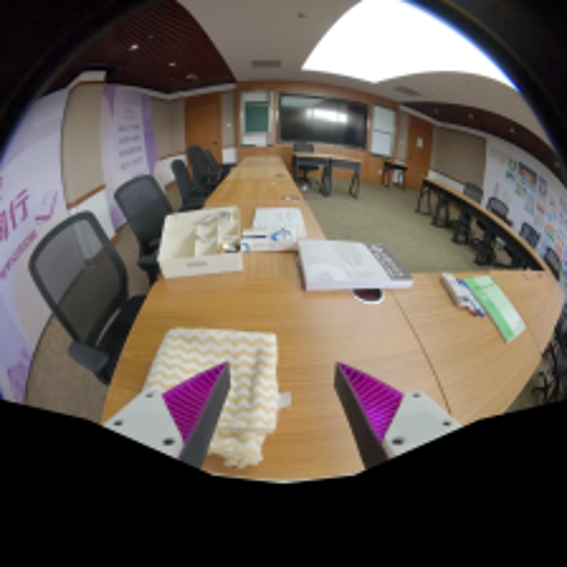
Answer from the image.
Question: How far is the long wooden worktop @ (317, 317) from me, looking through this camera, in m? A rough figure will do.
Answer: 0.43 meters

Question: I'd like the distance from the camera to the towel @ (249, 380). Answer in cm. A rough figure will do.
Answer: 28 centimeters

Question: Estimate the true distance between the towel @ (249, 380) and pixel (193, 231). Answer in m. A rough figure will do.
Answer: 0.45 meters

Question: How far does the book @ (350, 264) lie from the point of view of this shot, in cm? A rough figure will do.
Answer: 54 centimeters

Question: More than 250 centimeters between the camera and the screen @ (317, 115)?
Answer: yes

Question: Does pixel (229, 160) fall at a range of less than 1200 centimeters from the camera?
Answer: yes

